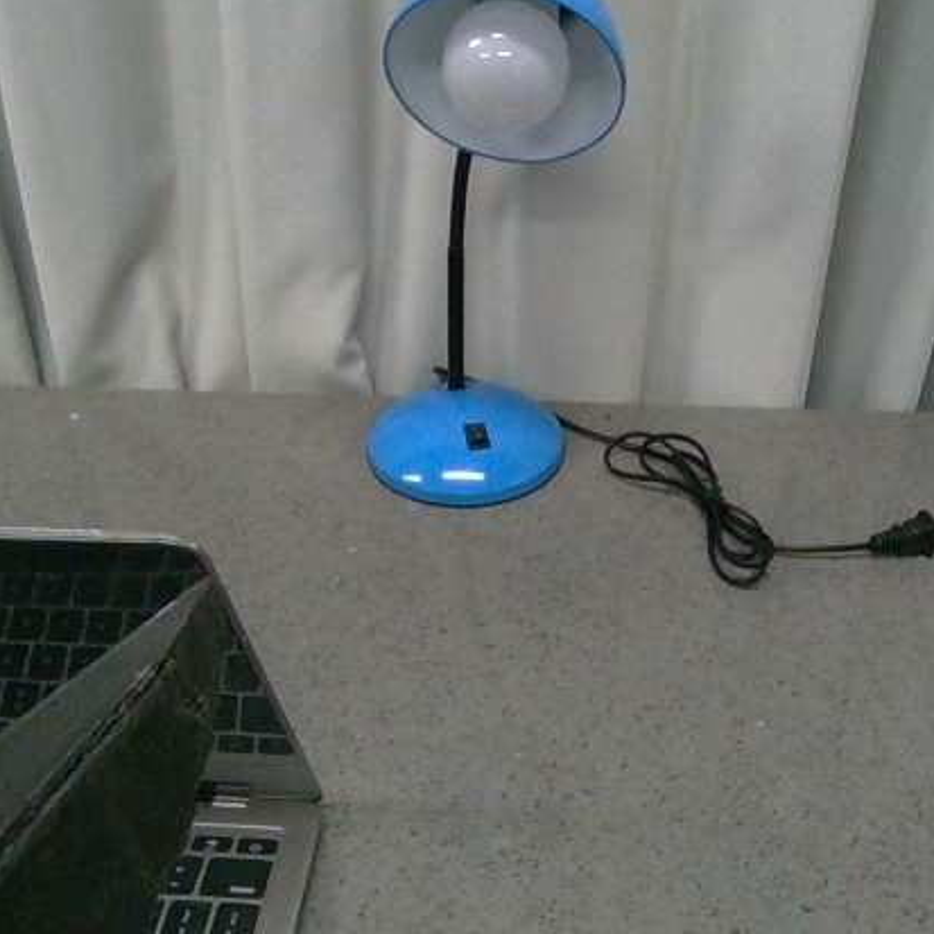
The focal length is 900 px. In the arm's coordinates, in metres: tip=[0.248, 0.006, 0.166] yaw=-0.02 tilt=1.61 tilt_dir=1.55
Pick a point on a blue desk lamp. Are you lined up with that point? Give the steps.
Blue desk lamp: pixel (505, 53)
Spot straight below the gripper: below the image
Error right in the image: about -0.008 m
Error up in the image: about 0.359 m
Image right, in the arm's axes = (cos(yaw), sin(yaw)) = (cos(-0.02), sin(-0.02)) = (1.000, -0.020)
Image up, in the arm's axes = (-sin(yaw), cos(yaw)) = (0.020, 1.000)
Move = error right * image right + error up * image up = -0.008 * (1.000, -0.020) + 0.359 * (0.020, 1.000) = (-0.001, 0.359) m
Target = tip + move = (0.248, 0.006) + (-0.001, 0.359) = (0.247, 0.365) m
Distance to move = sqrt((-0.001)^2 + 0.359^2) = 0.359 m
Lined up (within 0.02 m)? 0.359 >= 0.02, so no
